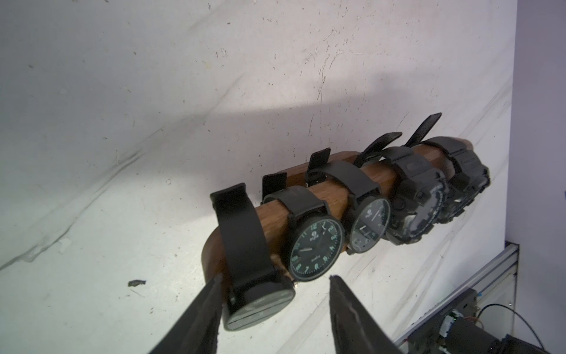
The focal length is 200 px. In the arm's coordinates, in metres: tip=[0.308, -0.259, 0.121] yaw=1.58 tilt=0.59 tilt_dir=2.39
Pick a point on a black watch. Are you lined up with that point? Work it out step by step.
Black watch: at (262, 290)
Spot straight below the gripper: (278, 287)
Gap right in the image ≈ -0.009 m
Gap up in the image ≈ 0.003 m
Image right, in the arm's axes = (cos(yaw), sin(yaw)) = (cos(1.58), sin(1.58)) = (-0.009, 1.000)
Image up, in the arm's axes = (-sin(yaw), cos(yaw)) = (-1.000, -0.009)
Move = gap right · image right + gap up · image up = -0.009 · (-0.009, 1.000) + 0.003 · (-1.000, -0.009) = (-0.003, -0.009) m
Target = tip + move = (0.308, -0.259) + (-0.003, -0.009) = (0.305, -0.268) m
Length of the move = √((-0.003)² + (-0.009)²) = 0.009 m
Lined up (within 0.02 m)? 0.009 < 0.02, so yes
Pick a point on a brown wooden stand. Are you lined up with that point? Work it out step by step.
Brown wooden stand: at (329, 191)
Spot straight below the gripper: (278, 287)
Gap right in the image ≈ 0.041 m
Gap up in the image ≈ 0.039 m
Image right, in the arm's axes = (cos(yaw), sin(yaw)) = (cos(1.58), sin(1.58)) = (-0.009, 1.000)
Image up, in the arm's axes = (-sin(yaw), cos(yaw)) = (-1.000, -0.009)
Move = gap right · image right + gap up · image up = 0.041 · (-0.009, 1.000) + 0.039 · (-1.000, -0.009) = (-0.039, 0.041) m
Target = tip + move = (0.308, -0.259) + (-0.039, 0.041) = (0.269, -0.218) m
Length of the move = √((-0.039)² + 0.041²) = 0.057 m
Lined up (within 0.02 m)? 0.057 ≥ 0.02, so no
